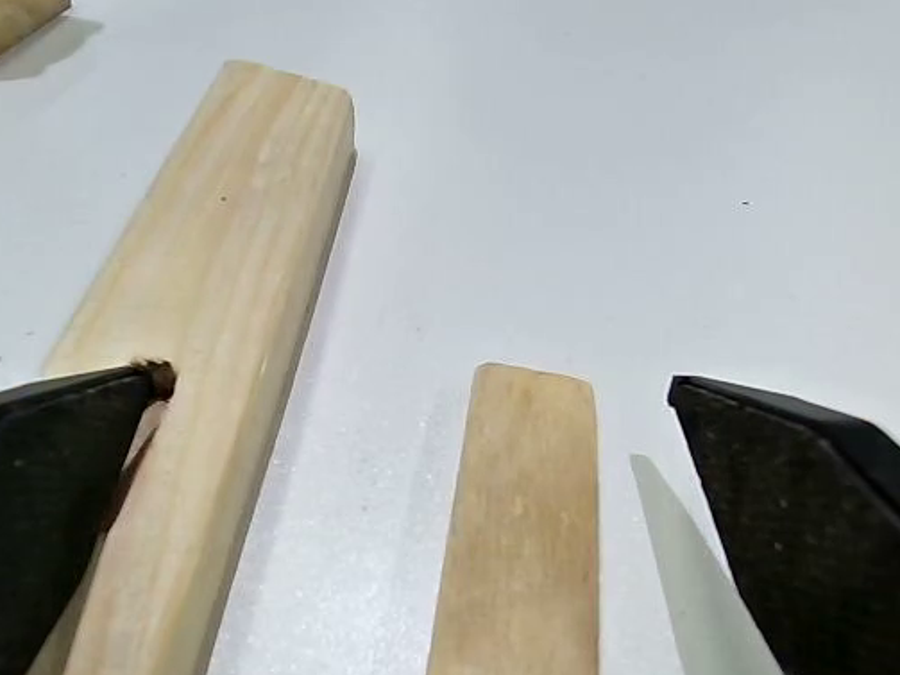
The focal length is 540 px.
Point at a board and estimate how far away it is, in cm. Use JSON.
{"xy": [514, 657], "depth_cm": 8.1}
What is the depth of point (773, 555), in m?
0.072
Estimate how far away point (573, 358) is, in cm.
12.2
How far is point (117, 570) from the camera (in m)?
0.079
